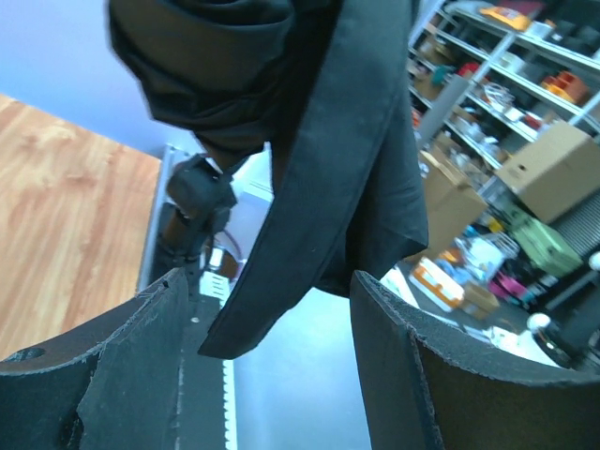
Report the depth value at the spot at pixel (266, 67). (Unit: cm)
12.3 cm
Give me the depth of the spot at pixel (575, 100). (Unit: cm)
436.1 cm
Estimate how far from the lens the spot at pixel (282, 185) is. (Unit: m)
0.126 m
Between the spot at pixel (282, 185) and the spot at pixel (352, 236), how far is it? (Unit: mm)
37 mm
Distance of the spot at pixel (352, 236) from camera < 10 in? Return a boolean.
true
